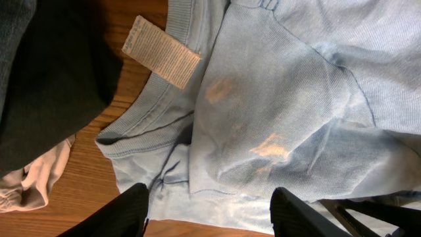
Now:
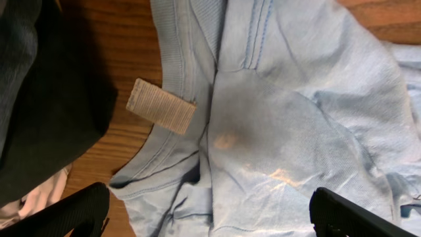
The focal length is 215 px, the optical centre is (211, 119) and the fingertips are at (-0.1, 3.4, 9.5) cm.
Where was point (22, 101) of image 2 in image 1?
[21, 61]
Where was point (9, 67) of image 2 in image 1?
[6, 19]
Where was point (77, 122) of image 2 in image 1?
[81, 89]
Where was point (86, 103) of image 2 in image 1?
[90, 69]
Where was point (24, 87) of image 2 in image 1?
[24, 46]
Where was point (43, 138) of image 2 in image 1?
[45, 104]
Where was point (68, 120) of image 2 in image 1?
[71, 87]
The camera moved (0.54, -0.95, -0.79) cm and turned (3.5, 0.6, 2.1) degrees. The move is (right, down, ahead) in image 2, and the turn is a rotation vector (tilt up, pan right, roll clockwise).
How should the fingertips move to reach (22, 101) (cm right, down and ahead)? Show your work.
In image 1: (21, 61)
Lens distortion: small
With the camera's turn undone = (21, 61) rotated by (-3.5, -0.6, -2.1) degrees = (18, 81)
Parallax in y = 81 − 101 = -20 px
Pixels from centre = 81 − 119 = -38 px
Depth = (focal length × move down − pixels from centre × move ahead) ÷ parallax = (215 × (-0.95) − (-38) × (-0.79)) ÷ (-20) = (-204.25 − 30.02) ÷ (-20) = -234.27 ÷ (-20) = 11.7 cm
Right of the camera ≈ -10.5 cm
Down from the camera ≈ -1.0 cm
Offset = (right, down, depth) − fingertips = (-10.5, -1.0, 11.7) − (-0.1, 3.4, 9.5) = (-10.4, -4.4, 2.2) cm
Between the fingers? no
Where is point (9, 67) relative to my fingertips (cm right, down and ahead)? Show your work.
In image 1: (6, 19)
Lens distortion: small
With the camera's turn undone = (6, 19) rotated by (-3.5, -0.6, -2.1) degrees = (4, 41)
Parallax in y = 41 − 67 = -26 px
Pixels from centre = 41 − 119 = -78 px
Depth = (focal length × move down − pixels from centre × move ahead) ÷ parallax = (215 × (-0.95) − (-78) × (-0.79)) ÷ (-26) = (-204.25 − 61.62) ÷ (-26) = -265.87 ÷ (-26) = 10.2 cm
Right of the camera = (x − centre x) × depth ÷ focal length = (9 − 211) × 10.2 ÷ 215 = -9.6 cm
Down from the camera = (y − centre y) × depth ÷ focal length = (67 − 119) × 10.2 ÷ 215 = -2.5 cm
Offset = (right, down, depth) − fingertips = (-9.6, -2.5, 10.2) − (-0.1, 3.4, 9.5) = (-9.5, -5.9, 0.7) cm
Between the fingers? no
